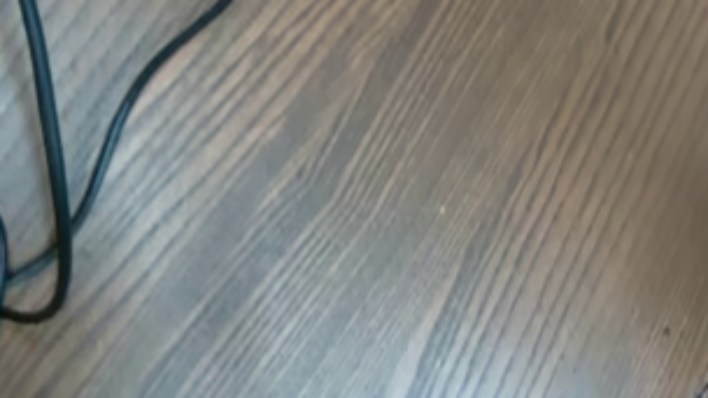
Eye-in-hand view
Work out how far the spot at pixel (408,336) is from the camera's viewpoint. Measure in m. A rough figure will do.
0.36 meters.
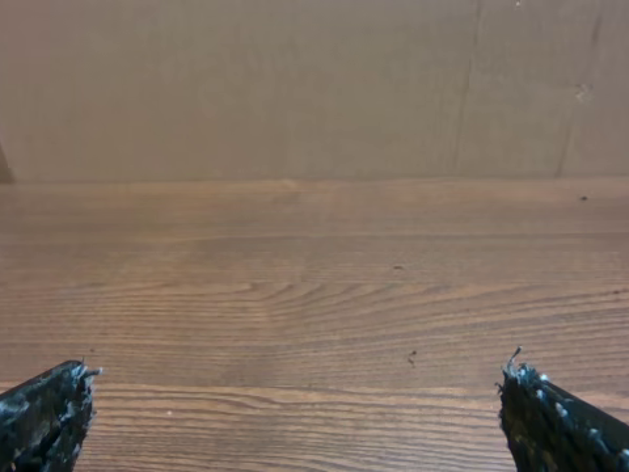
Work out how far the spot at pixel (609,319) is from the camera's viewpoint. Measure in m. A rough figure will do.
0.35 meters.
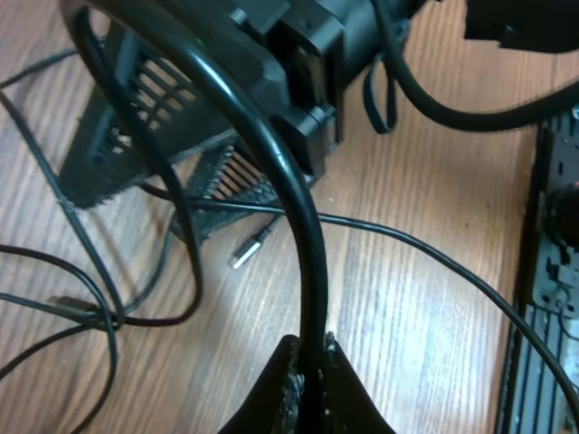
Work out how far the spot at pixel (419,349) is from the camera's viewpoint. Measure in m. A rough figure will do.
0.36 meters.
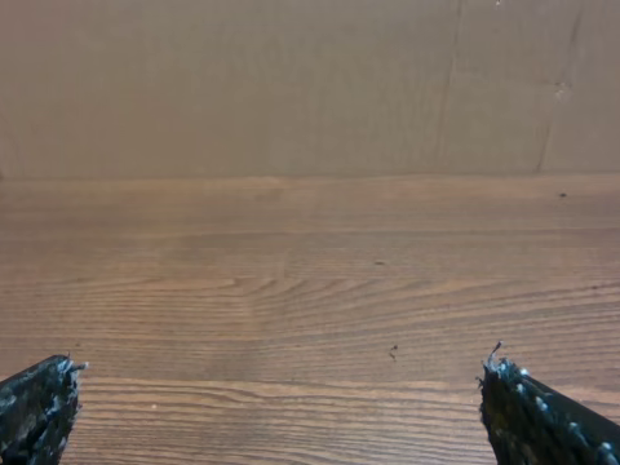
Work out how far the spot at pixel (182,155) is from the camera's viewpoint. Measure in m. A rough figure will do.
0.62 meters.
